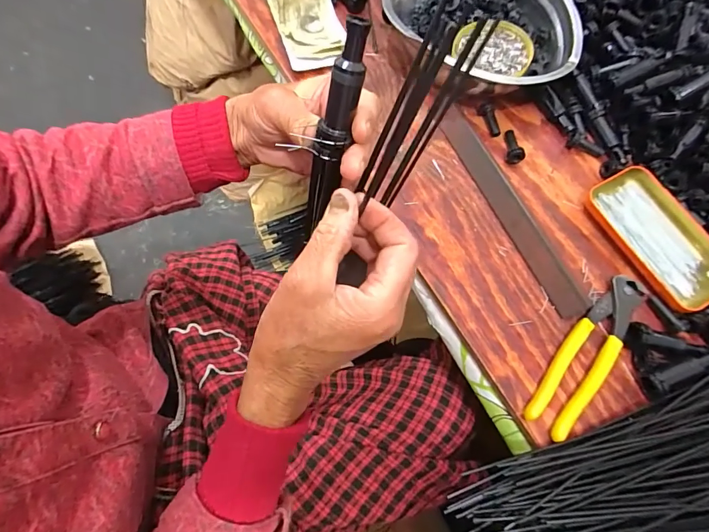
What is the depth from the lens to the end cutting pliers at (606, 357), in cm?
35.8
